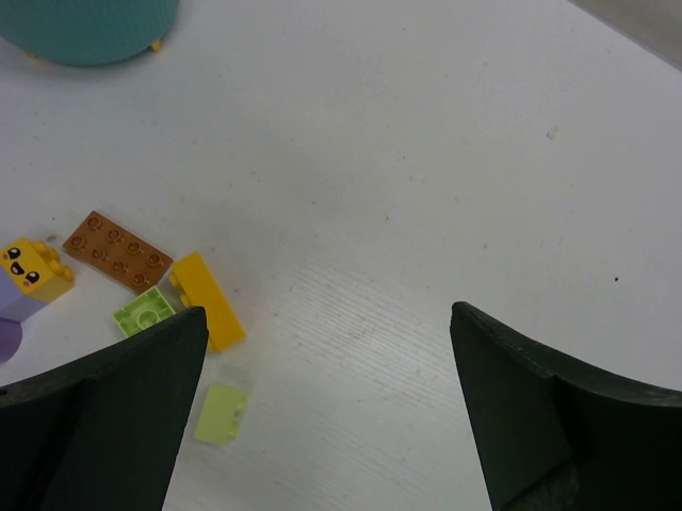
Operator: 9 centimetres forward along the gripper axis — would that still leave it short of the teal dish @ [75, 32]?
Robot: yep
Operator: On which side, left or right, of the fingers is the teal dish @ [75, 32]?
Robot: left
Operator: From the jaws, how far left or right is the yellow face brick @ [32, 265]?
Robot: 18.0 centimetres to the left
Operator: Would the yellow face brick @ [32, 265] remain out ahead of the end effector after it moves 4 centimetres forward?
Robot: yep
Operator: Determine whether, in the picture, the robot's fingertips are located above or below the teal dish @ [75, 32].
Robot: below
